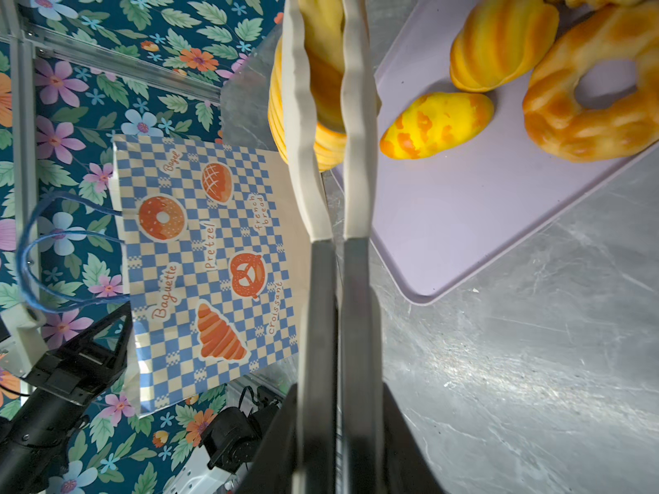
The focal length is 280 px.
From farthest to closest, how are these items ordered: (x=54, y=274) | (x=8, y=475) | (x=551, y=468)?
(x=54, y=274) → (x=8, y=475) → (x=551, y=468)

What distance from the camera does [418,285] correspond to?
1.143 feet

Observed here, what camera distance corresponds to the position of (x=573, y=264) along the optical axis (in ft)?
0.781

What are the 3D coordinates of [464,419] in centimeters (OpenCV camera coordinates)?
(15.5, 18.5, 31.9)

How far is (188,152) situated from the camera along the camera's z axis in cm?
33.8

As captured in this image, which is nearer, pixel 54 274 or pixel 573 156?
pixel 573 156

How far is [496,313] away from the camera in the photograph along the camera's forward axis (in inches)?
11.27

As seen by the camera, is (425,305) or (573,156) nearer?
(573,156)

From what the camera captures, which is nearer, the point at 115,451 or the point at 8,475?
the point at 8,475

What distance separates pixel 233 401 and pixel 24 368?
0.552 metres

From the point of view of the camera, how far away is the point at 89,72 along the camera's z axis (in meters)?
0.652

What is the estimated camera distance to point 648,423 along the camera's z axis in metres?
0.211

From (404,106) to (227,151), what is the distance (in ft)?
0.786

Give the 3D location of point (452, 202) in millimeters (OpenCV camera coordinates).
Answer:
(140, -48, 311)

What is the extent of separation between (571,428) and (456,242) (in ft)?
0.609

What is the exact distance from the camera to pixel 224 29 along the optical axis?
597mm

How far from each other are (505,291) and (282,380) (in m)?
0.483

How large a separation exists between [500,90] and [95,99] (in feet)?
2.755

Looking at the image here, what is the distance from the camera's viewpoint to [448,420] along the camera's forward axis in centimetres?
33.4

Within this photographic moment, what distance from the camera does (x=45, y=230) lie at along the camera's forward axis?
60.5 cm

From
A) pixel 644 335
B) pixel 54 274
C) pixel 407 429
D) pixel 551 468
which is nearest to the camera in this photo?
pixel 407 429

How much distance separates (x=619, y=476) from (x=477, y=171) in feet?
0.898

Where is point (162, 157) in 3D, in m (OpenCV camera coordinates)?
(-0.189, -0.095, 0.317)
